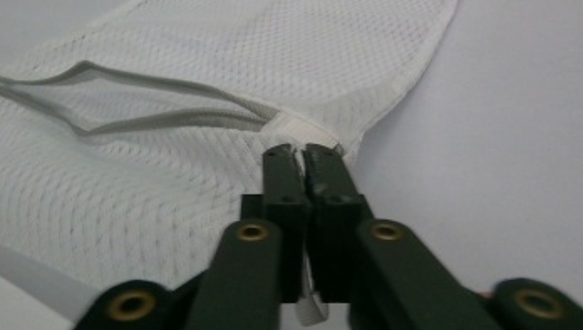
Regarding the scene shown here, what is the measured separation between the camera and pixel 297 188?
0.084 meters

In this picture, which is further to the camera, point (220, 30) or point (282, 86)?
point (220, 30)

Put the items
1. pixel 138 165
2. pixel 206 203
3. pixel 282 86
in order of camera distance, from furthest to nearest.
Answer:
pixel 282 86
pixel 138 165
pixel 206 203

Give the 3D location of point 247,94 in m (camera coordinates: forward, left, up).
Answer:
(0.228, 0.028, 0.044)

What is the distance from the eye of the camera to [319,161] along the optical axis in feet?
0.316

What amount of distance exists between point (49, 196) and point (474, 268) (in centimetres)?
19.9

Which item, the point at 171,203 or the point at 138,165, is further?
the point at 138,165

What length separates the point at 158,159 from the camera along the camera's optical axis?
0.184m

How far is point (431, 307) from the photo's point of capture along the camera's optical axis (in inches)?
2.07

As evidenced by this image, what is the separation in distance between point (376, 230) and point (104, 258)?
127 millimetres

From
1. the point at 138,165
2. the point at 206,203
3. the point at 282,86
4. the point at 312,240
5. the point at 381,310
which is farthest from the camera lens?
the point at 282,86

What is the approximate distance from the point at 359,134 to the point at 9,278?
188 millimetres

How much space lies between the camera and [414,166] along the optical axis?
0.195m

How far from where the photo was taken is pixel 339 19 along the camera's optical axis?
0.301 m

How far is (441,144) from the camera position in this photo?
20.4 cm

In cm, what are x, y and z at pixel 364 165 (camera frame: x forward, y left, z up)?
(19.8, -3.9, 0.0)

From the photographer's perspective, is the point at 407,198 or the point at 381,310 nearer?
the point at 381,310

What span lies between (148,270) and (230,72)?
162 mm

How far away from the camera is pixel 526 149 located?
197 mm

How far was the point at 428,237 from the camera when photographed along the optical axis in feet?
0.548

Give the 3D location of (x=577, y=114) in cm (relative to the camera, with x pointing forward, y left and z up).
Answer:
(21.1, -16.2, 2.9)

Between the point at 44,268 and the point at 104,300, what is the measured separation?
5.26 inches

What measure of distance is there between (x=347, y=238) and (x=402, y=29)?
24.9cm
